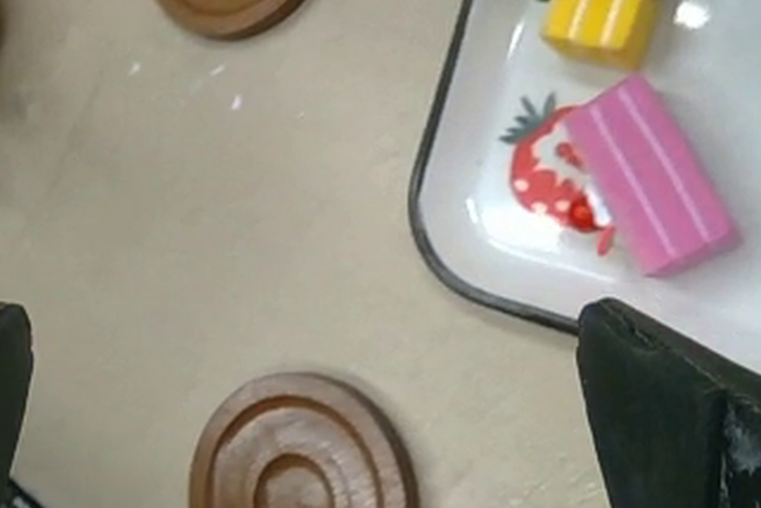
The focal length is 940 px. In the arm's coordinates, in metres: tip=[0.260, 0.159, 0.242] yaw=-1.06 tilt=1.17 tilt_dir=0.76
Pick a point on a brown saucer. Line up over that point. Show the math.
Brown saucer: pixel (302, 483)
Going straight down, the gripper lands at: (630, 369)
Offset right in the picture ≈ -0.139 m
Offset up in the picture ≈ -0.044 m
Picture right, in the arm's axes = (cos(yaw), sin(yaw)) = (cos(-1.06), sin(-1.06)) = (0.489, -0.872)
Picture up, in the arm's axes = (-sin(yaw), cos(yaw)) = (0.872, 0.489)
Move = offset right · picture right + offset up · picture up = -0.139 · (0.489, -0.872) + (-0.044) · (0.872, 0.489) = (-0.106, 0.100) m
New position = tip + move = (0.260, 0.159) + (-0.106, 0.100) = (0.154, 0.259) m
Distance to move = √((-0.106)² + 0.100²) = 0.146 m
Lined up already (within 0.02 m)? 0.146 ≥ 0.02, so no
